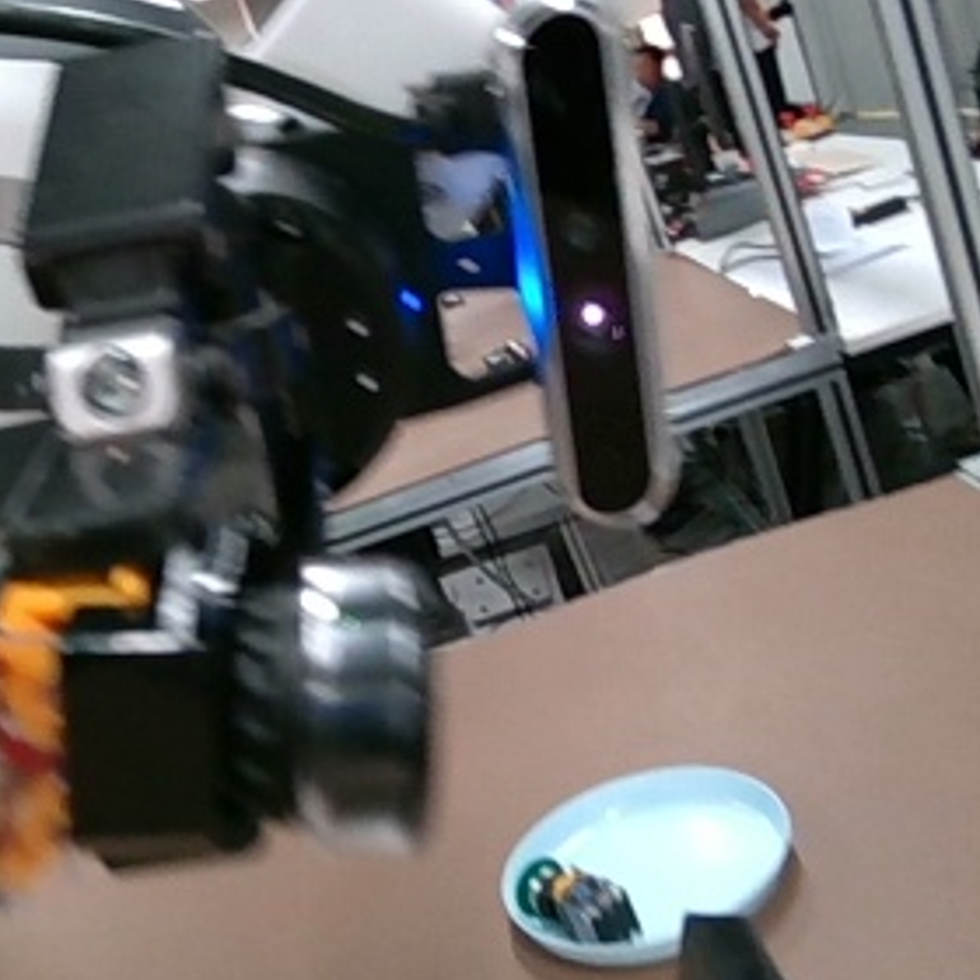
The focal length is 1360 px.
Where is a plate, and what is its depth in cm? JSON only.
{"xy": [691, 841], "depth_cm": 86.6}
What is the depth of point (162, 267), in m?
0.212
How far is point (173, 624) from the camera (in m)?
0.177
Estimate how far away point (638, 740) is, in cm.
103.4
